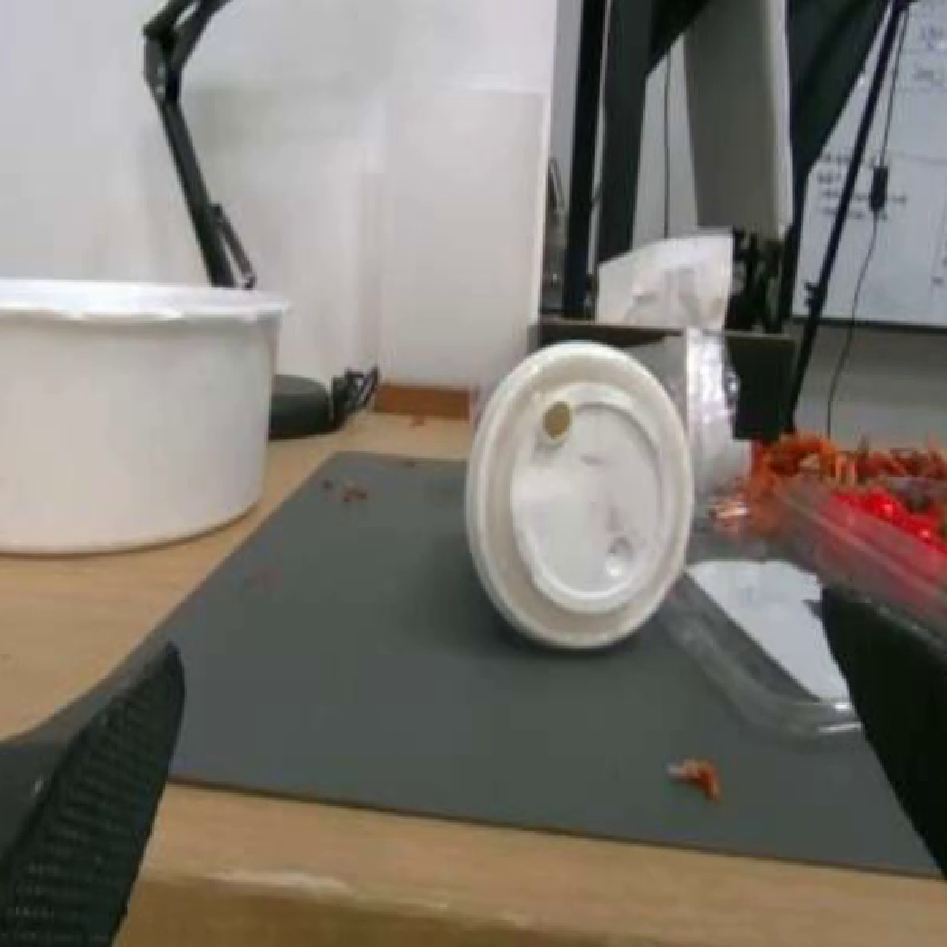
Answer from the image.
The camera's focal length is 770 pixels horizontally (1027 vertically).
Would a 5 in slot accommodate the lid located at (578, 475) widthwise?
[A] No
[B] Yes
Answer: [B]
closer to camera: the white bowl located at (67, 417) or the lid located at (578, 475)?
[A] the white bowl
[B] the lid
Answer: [B]
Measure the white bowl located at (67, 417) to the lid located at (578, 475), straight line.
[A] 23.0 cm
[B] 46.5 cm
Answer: [A]
